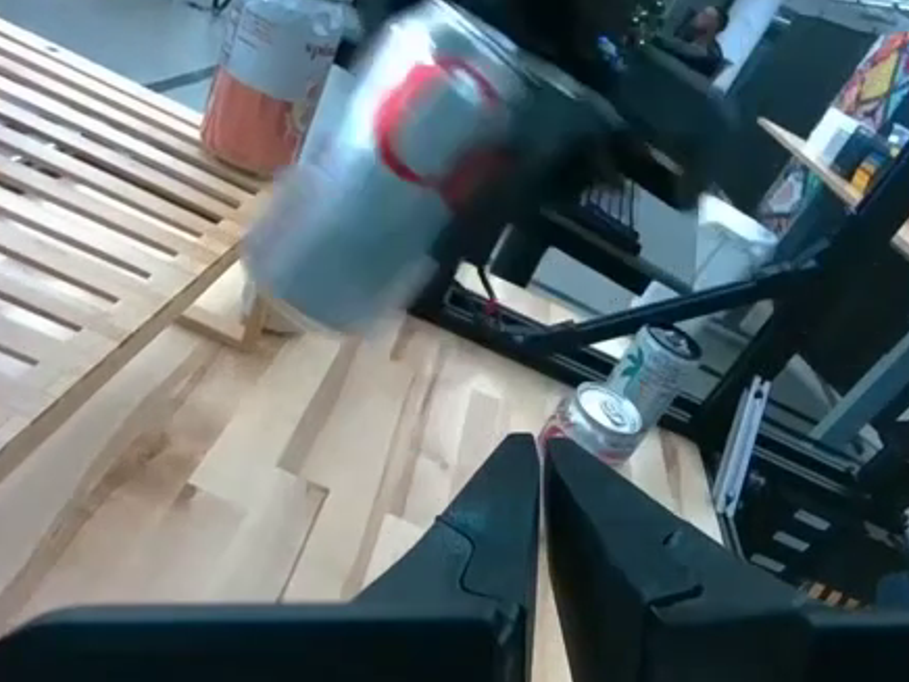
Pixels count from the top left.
Width across the silver-and-red soda can located at x=363, y=201, please. Give it in cm.
Answer:
5
How long is the silver-and-red soda can located at x=363, y=201 from one end to the other? Give it in cm.
Answer:
12
